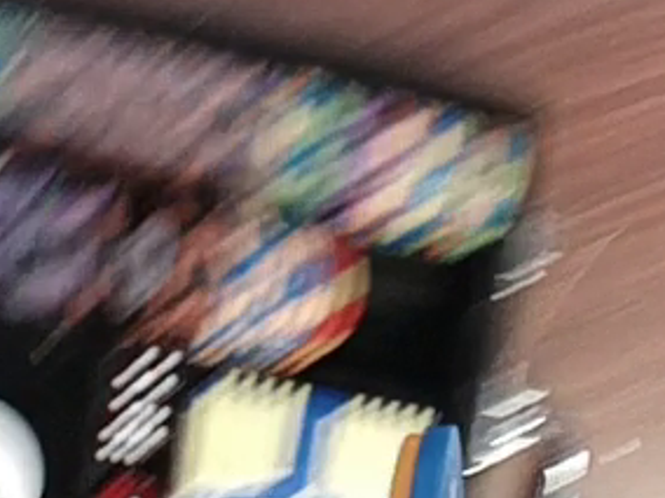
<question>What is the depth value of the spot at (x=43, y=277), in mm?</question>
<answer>It's about 208 millimetres away.</answer>
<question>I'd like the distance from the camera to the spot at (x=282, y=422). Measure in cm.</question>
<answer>Estimated at 22.3 centimetres.</answer>
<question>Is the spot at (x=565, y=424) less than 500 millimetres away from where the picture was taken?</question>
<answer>yep</answer>
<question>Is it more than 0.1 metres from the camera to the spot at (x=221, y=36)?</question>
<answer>yep</answer>
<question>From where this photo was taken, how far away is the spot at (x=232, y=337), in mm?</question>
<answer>218 millimetres.</answer>
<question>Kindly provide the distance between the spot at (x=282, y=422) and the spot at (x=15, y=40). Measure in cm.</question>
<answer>It comes to 13.7 centimetres.</answer>
